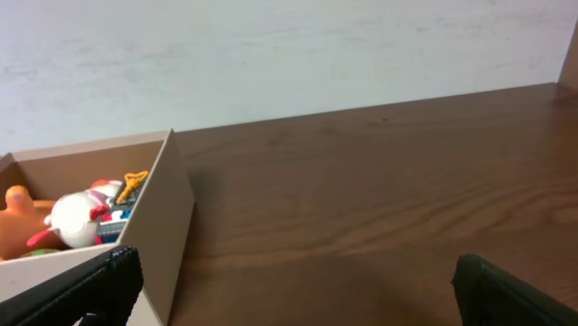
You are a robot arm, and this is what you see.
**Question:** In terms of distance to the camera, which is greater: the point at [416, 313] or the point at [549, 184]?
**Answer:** The point at [549, 184]

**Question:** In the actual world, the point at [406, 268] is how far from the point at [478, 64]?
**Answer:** 46.5 cm

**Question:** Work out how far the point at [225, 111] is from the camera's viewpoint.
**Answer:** 60.5 cm

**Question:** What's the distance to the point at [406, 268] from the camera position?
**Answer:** 30.3 cm

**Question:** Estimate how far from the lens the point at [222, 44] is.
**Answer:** 54.2 cm

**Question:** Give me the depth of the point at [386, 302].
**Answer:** 27.6 cm

